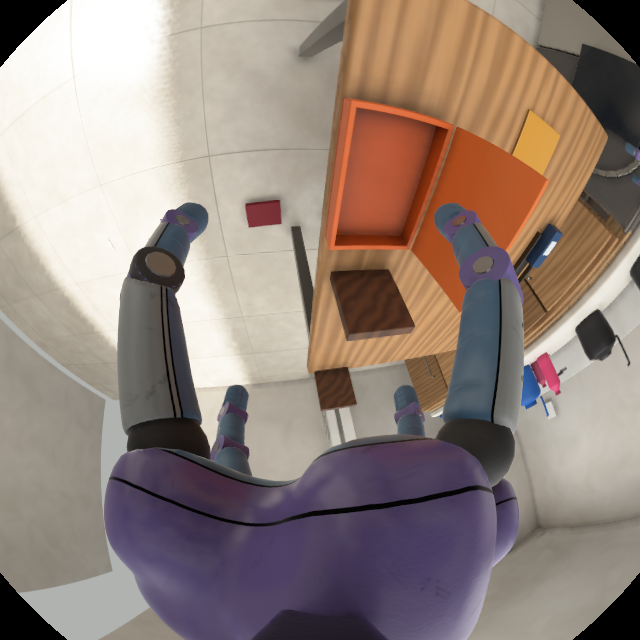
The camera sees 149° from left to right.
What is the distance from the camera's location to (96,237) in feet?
3.057

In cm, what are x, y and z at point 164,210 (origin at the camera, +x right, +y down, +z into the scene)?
(-77.8, -54.8, 97.3)

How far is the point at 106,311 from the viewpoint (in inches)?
55.23

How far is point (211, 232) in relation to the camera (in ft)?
3.803

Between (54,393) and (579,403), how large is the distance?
233.68 inches

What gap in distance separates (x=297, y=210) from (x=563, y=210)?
1127 mm

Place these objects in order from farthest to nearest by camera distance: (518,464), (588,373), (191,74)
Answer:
(518,464)
(588,373)
(191,74)

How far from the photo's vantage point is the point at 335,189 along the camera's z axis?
0.289 metres

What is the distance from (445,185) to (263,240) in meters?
1.149

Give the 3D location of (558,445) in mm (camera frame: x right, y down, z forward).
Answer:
(2508, 1320, 1452)

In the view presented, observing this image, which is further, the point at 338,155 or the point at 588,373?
the point at 588,373

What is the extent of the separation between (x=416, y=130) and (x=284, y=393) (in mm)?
2941

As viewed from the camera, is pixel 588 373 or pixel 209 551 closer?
pixel 209 551

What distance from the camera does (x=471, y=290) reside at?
0.071m

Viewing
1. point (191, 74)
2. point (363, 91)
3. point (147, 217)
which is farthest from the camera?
point (147, 217)

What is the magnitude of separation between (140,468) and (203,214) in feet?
0.426

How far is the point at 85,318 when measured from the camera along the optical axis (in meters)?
1.388

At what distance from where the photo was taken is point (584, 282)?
0.650m

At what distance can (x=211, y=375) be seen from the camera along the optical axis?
2552 millimetres

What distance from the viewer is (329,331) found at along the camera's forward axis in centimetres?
62.8

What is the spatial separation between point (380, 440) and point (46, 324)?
9.445ft

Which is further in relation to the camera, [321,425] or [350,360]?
[321,425]

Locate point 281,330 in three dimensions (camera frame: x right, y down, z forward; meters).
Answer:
(-0.323, 0.088, 2.044)
